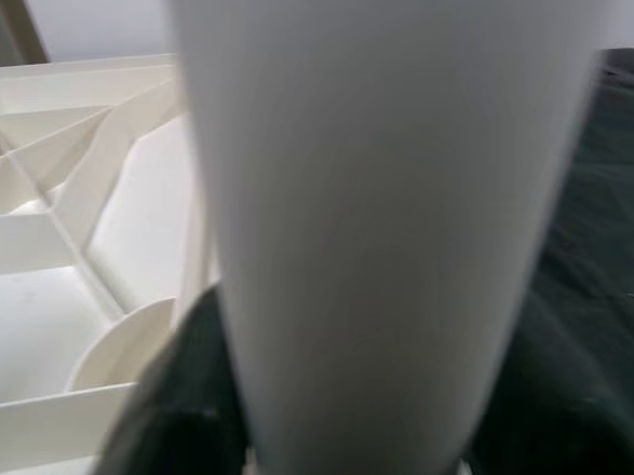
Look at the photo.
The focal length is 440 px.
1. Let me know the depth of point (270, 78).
4.9 centimeters
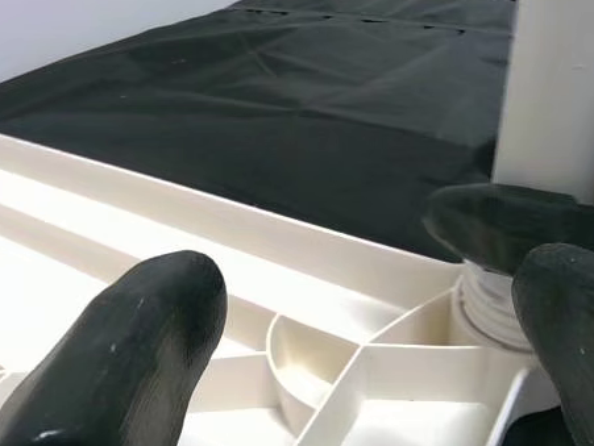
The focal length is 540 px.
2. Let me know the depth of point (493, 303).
17.2 centimeters
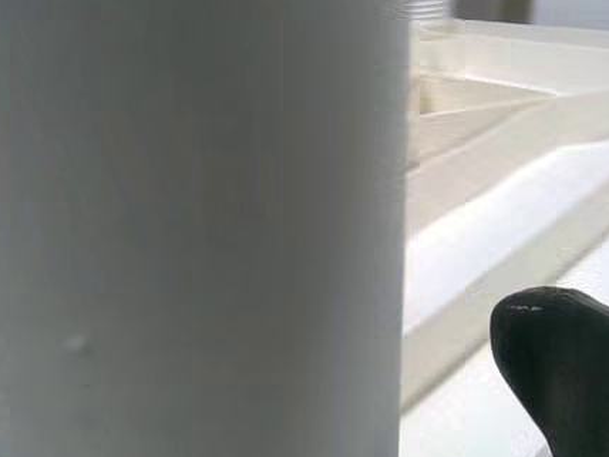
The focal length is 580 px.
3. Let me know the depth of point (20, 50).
7.1 centimeters
